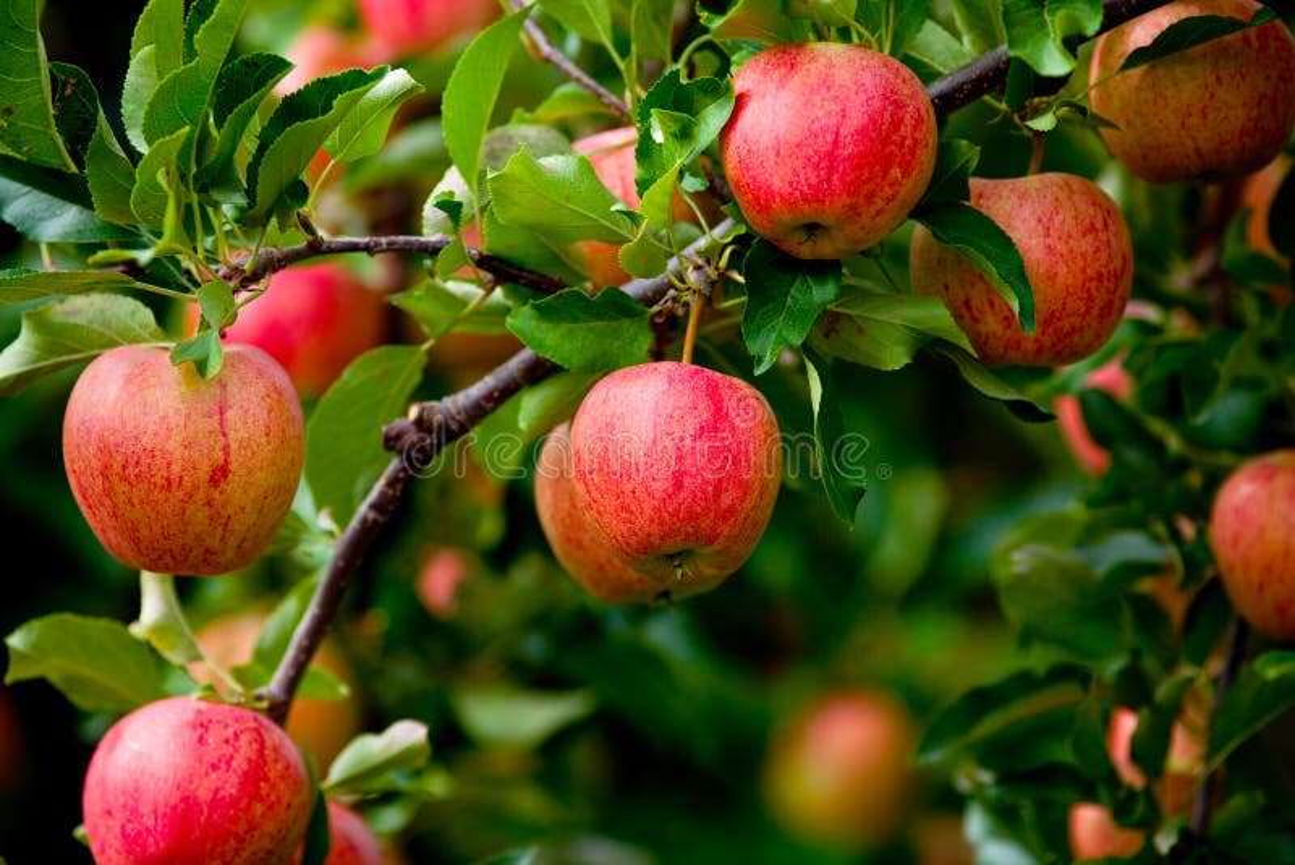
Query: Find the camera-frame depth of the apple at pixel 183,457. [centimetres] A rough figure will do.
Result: roughly 65 cm
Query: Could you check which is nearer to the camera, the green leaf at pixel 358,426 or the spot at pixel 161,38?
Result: the spot at pixel 161,38
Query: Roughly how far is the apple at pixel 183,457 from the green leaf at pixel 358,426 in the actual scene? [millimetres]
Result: roughly 121 mm
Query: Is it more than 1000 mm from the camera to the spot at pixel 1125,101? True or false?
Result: false
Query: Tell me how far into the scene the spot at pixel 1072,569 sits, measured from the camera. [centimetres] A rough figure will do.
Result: roughly 83 cm
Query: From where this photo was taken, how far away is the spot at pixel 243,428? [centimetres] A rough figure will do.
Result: roughly 66 cm
